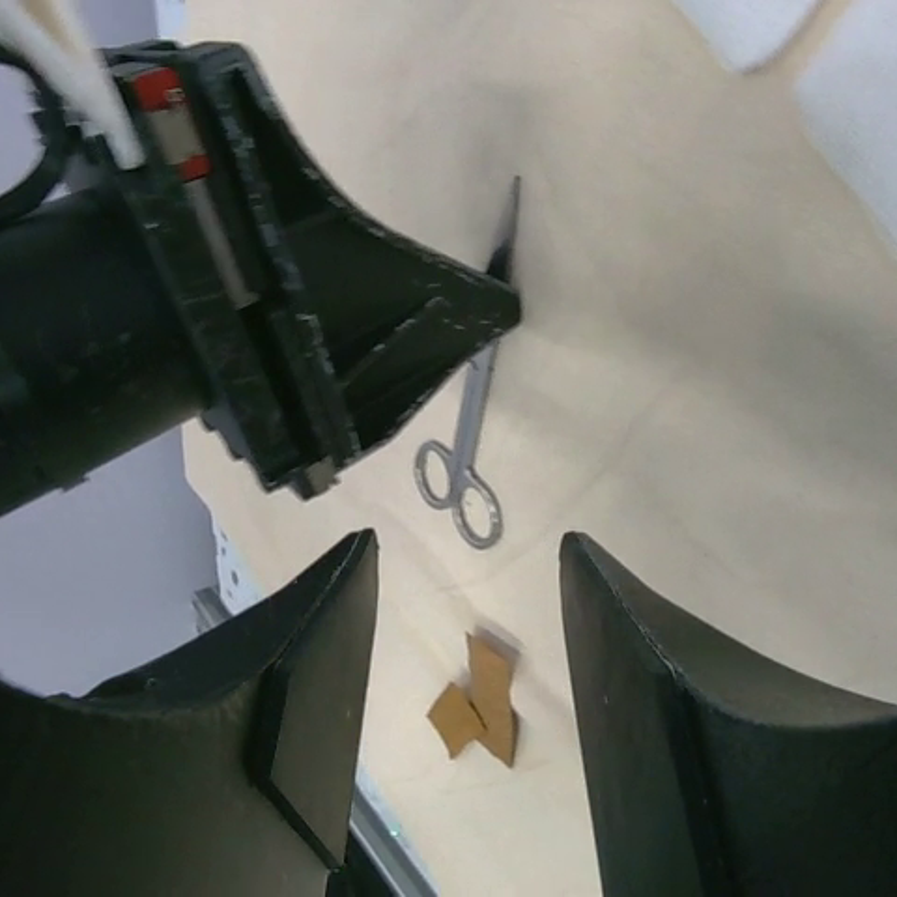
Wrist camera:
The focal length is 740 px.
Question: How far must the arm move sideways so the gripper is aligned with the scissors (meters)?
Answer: 0.006 meters to the left

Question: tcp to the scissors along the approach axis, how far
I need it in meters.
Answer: 0.101 meters

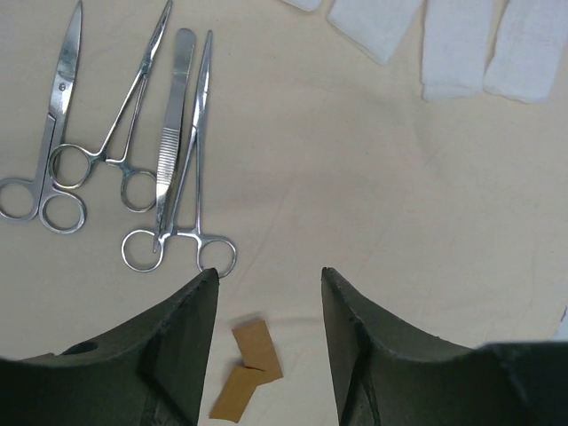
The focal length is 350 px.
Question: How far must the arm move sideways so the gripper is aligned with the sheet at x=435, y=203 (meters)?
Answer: 0.117 meters to the right

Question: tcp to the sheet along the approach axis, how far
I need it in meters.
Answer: 0.096 meters

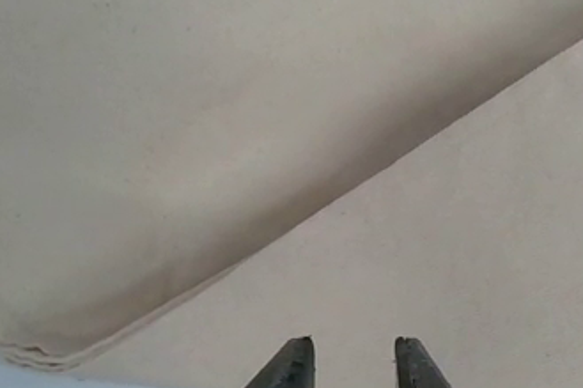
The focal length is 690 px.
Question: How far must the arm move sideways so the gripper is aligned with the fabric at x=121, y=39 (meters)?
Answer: 0.079 meters to the left

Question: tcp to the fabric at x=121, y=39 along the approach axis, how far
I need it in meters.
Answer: 0.115 meters

